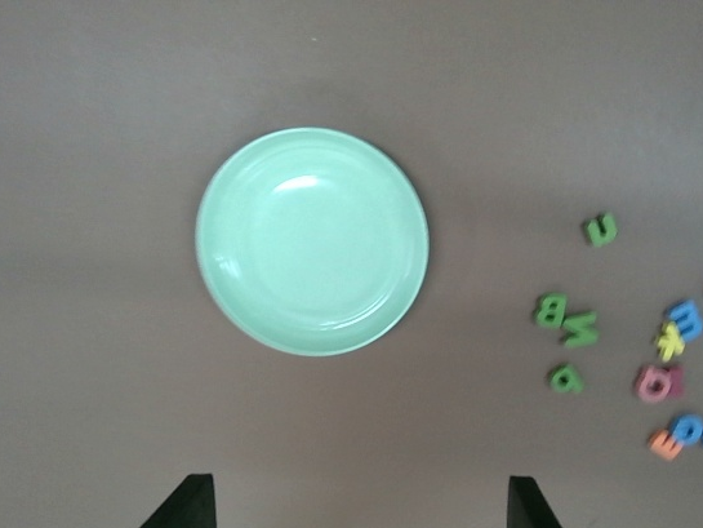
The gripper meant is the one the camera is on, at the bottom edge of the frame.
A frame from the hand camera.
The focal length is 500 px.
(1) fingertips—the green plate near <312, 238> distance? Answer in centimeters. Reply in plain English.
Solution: Approximately 32cm.
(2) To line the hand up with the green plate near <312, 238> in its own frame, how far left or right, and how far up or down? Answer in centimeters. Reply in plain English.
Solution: Shift 6cm to the left and 11cm up.
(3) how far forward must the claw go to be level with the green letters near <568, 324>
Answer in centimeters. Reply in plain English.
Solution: 32cm in the pointing direction.
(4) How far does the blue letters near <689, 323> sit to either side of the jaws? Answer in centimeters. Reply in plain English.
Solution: Roughly 30cm to the right.
